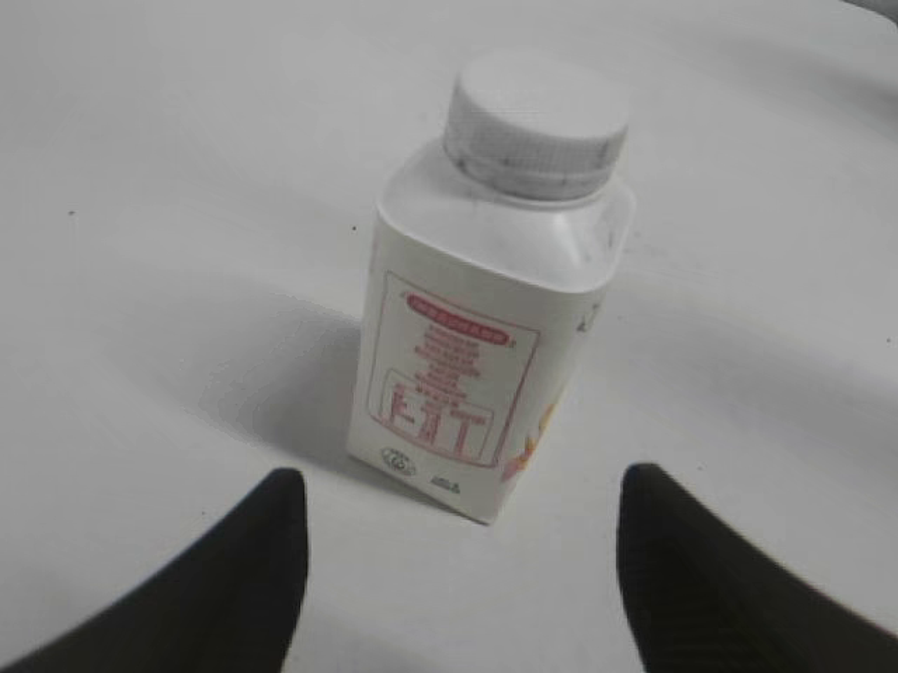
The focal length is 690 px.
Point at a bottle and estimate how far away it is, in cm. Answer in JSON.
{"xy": [503, 220], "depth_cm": 14.5}
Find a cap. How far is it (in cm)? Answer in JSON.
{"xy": [535, 125], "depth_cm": 13.7}
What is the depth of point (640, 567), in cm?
10.1
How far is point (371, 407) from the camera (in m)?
0.195
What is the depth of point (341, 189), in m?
0.310
